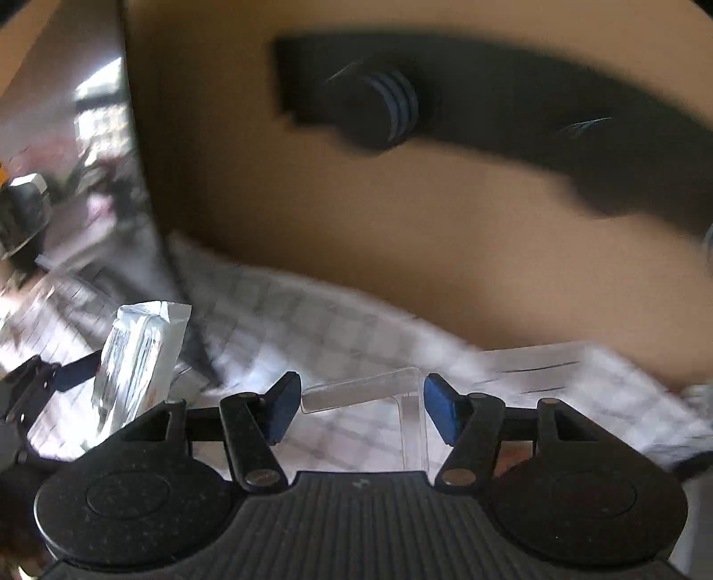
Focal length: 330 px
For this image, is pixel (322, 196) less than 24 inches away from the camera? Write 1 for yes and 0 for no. 1
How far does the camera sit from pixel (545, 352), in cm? 27.0 centimetres.
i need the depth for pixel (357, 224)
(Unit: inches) 10.9 inches.
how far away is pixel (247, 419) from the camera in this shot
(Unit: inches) 3.2 inches.
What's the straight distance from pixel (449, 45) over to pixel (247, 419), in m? 0.197 metres.
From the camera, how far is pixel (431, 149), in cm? 20.3 centimetres.
